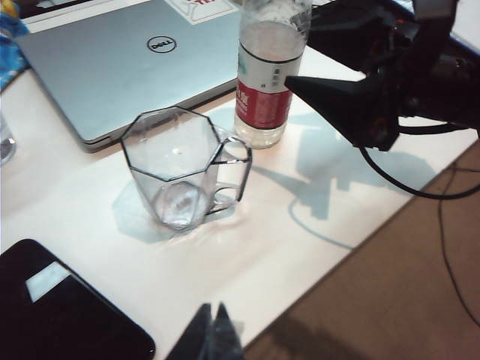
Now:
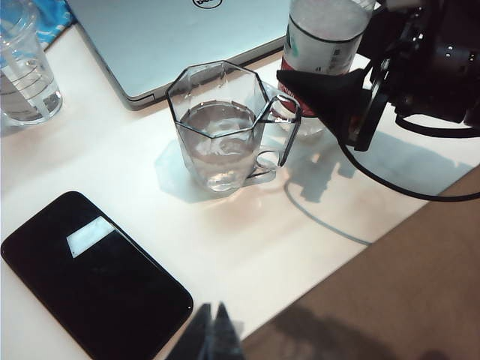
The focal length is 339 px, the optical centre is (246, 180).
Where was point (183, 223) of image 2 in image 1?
[143, 264]
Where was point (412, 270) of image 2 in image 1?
[377, 289]
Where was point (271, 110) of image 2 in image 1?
[223, 152]
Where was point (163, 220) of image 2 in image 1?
[123, 262]
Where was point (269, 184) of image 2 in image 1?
[229, 219]
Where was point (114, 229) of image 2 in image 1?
[70, 274]
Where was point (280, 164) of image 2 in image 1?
[237, 200]
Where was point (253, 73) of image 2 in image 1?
[205, 117]
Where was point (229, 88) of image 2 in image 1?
[182, 131]
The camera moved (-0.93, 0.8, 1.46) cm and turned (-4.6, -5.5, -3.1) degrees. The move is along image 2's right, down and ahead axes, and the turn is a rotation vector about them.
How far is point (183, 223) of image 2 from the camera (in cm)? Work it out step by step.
In image 1: (143, 264)
Lens distortion: small
Corrected for the turn = (143, 264) rotated by (4.6, 5.5, 3.1) degrees = (175, 229)
Disparity in x = 175 − 183 = -8 px, too small to triangulate
Depth by eye ≈ 32.0 cm
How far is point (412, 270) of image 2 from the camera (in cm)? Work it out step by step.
In image 1: (377, 289)
Lens distortion: small
Corrected for the turn = (377, 289) rotated by (4.6, 5.5, 3.1) degrees = (407, 271)
Disparity in x = 407 − 412 = -5 px, too small to triangulate
Depth by eye ≈ 114.5 cm
